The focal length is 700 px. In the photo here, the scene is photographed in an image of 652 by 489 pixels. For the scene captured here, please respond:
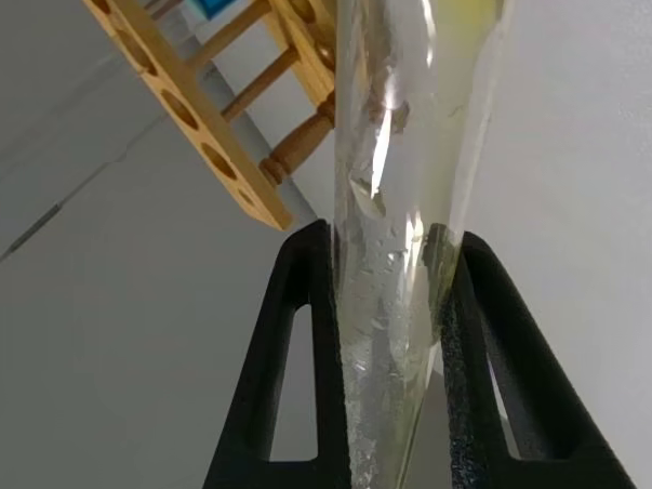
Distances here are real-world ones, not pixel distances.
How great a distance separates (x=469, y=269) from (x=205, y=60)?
243 millimetres

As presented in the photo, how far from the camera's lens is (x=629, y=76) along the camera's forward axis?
221mm

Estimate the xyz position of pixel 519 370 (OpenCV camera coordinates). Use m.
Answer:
(0.027, 0.018, 0.098)

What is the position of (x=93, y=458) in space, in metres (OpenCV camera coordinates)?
(-0.195, 0.179, 0.578)

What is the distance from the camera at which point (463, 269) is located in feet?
0.39

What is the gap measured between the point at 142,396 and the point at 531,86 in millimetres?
444

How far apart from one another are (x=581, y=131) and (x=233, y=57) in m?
0.28

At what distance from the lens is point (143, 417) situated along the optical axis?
0.59 meters

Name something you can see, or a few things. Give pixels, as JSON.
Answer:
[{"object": "tube", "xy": [400, 211]}]

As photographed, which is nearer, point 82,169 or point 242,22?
point 242,22

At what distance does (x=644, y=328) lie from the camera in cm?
33.1

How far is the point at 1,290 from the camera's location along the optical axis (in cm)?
49.9

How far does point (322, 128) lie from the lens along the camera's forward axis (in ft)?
1.13

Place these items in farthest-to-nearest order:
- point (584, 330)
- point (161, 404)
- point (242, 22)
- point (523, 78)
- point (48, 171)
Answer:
point (161, 404), point (48, 171), point (584, 330), point (242, 22), point (523, 78)

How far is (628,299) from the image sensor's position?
0.32m

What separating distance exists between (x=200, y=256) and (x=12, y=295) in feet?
0.49

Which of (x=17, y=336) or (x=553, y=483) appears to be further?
(x=17, y=336)

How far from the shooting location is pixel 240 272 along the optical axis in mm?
610
